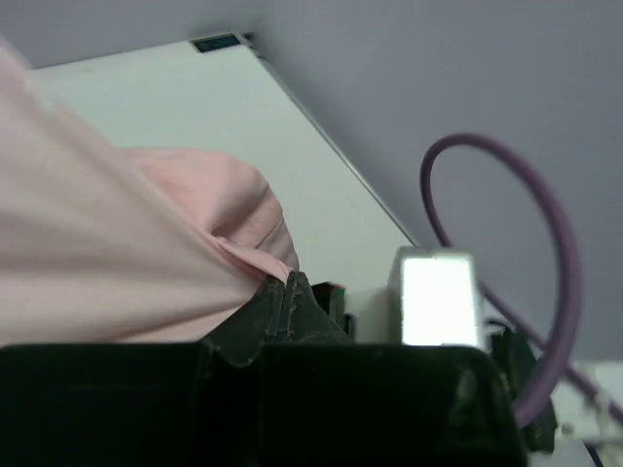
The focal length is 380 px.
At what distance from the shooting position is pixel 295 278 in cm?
13.2

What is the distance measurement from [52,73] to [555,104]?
74.6 cm

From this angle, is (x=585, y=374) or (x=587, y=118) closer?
(x=585, y=374)

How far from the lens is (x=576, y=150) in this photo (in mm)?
547

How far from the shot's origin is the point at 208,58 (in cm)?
72.4

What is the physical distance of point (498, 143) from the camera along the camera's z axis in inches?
24.04

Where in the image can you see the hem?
(248, 255)

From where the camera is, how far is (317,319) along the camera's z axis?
95mm

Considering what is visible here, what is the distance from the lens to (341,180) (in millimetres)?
736

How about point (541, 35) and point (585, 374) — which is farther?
point (541, 35)

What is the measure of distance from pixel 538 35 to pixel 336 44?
356 millimetres

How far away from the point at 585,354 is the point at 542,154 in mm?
373

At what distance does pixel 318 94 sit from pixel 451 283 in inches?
30.45

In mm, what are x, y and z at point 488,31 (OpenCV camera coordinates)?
(271, -303, 557)

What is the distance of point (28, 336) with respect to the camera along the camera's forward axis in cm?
16.7

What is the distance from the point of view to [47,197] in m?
0.176

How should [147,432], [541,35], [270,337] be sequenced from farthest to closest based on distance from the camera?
[541,35] → [270,337] → [147,432]

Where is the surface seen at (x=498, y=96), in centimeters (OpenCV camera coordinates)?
(30.1, -21.7, 58.6)
